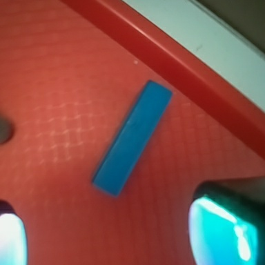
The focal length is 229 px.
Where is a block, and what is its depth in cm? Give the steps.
Location: (132, 137)
Edges: (103, 190), (161, 85)
Size in the image = sqrt((161 - 103)^2 + (190 - 85)^2) = 120 px
Actual size ≈ 7.4 cm
Depth = focal length * actual size / size in the image = 229 * 7.4 / 120 = 14.1 cm
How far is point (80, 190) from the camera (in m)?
0.141
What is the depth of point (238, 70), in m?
0.155
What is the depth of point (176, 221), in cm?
14.5
